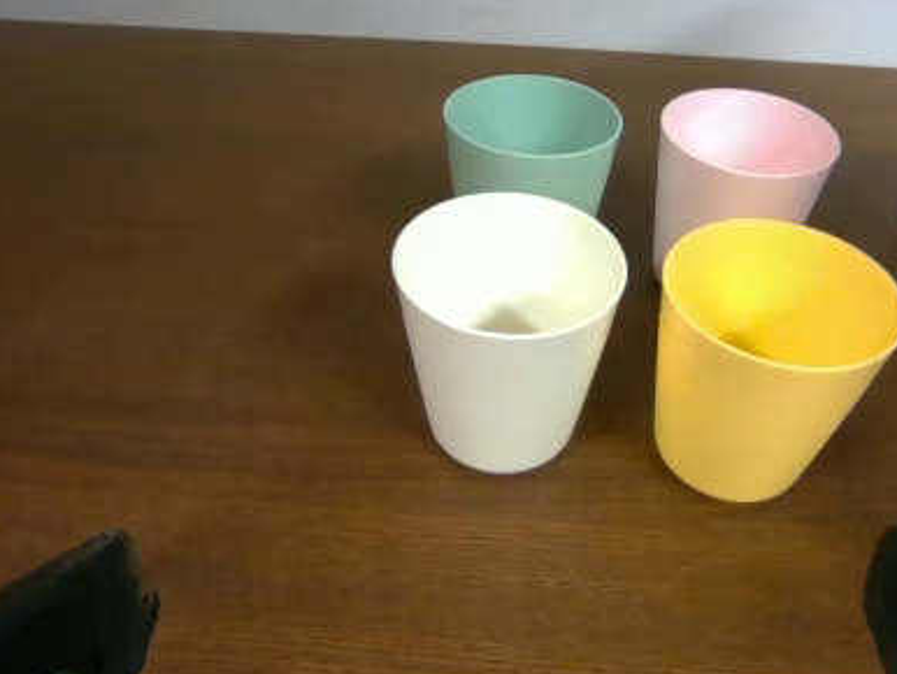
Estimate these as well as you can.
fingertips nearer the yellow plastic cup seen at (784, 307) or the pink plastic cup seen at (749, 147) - the yellow plastic cup
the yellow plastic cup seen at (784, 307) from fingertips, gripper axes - 10.2 centimetres to the right, 5.6 centimetres down and 18.6 centimetres forward
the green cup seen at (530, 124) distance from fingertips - 29.7 centimetres
